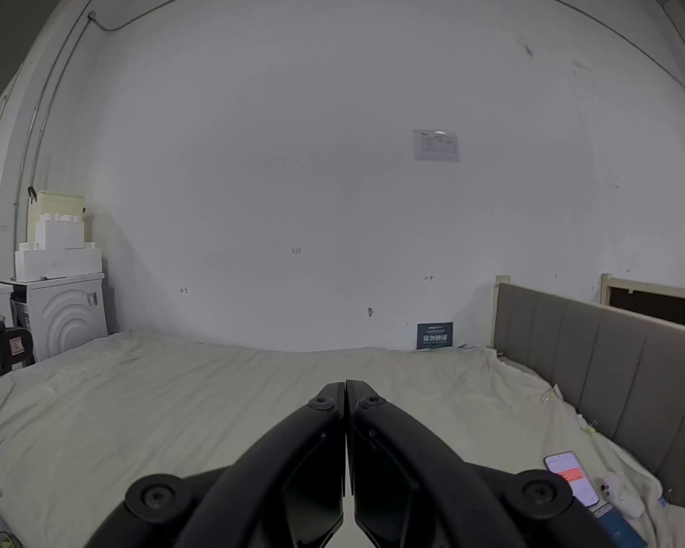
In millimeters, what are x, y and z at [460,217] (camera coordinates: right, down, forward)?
(551, -262, 1162)

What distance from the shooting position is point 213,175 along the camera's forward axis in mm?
1222

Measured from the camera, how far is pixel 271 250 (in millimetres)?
1231

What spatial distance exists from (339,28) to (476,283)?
157.9cm

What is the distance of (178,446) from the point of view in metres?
0.473

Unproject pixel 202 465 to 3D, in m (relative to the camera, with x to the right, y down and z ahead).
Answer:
(-0.301, 0.409, 0.434)

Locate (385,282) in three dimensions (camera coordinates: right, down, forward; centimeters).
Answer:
(19.3, 3.9, 120.8)

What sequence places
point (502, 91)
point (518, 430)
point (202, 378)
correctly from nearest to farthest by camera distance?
point (518, 430) → point (202, 378) → point (502, 91)

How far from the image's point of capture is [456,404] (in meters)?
0.668

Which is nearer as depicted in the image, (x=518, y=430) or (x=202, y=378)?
(x=518, y=430)

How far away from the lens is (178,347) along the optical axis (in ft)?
3.643

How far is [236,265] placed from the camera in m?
1.249

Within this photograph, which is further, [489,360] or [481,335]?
[481,335]

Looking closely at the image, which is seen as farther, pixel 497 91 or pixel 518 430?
pixel 497 91

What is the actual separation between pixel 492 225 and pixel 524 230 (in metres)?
0.194

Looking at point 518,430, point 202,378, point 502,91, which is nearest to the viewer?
point 518,430

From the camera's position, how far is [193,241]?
4.123ft

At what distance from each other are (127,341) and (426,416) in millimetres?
1386

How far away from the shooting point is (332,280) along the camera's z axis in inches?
48.14

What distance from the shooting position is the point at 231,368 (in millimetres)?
956

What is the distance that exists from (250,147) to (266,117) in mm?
179

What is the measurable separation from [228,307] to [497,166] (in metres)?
1.516

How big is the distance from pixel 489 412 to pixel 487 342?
26.78 inches
